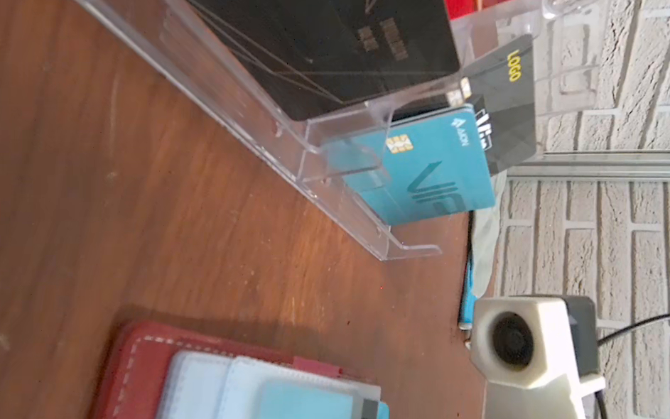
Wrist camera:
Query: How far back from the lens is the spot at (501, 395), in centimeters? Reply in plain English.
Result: The camera is separated from the spot at (501, 395) by 19.5 cm.
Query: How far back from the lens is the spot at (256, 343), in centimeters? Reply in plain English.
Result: The camera is separated from the spot at (256, 343) by 14.5 cm.
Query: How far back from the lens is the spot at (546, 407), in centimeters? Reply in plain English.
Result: The camera is separated from the spot at (546, 407) by 18.0 cm.
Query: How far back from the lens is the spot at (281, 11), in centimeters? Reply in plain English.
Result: The camera is separated from the spot at (281, 11) by 11.6 cm.
